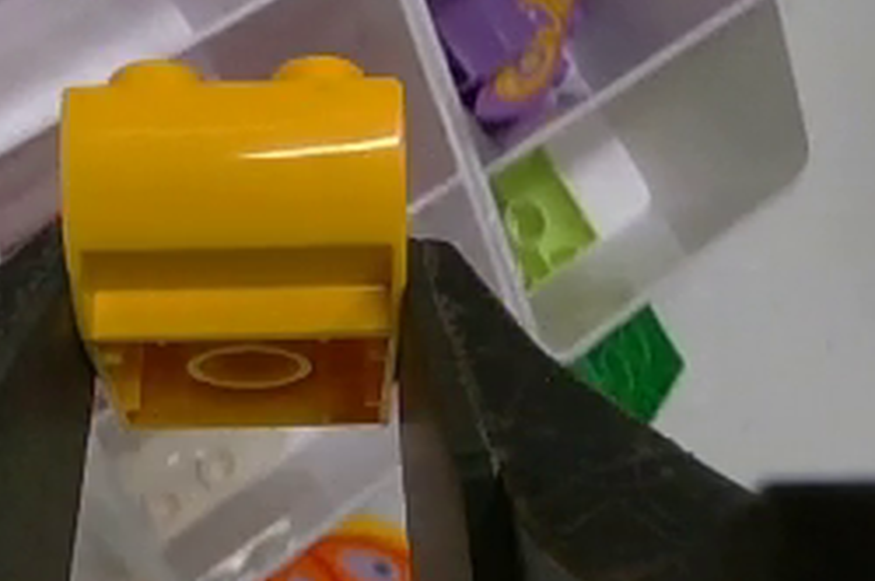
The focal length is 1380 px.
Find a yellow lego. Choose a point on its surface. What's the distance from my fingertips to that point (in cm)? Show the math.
Where the fingertips would meet: pixel (246, 270), depth ≈ 14.9 cm
Yellow lego: pixel (232, 208), depth ≈ 12.7 cm
Forward = object depth - fingertip depth = 12.7 - 14.9 = -2.2 cm
Right of the fingertips ≈ 0.0 cm
Down from the fingertips ≈ -0.8 cm
Total distance = sqrt(forward^2 + right^2 + down^2) = sqrt((-2.2)^2 + 0.0^2 + (-0.8)^2) = 2.3 cm
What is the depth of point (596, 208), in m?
0.39
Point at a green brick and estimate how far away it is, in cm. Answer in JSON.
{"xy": [638, 362], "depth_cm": 35.6}
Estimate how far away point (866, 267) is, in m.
0.43
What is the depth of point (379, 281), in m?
0.13
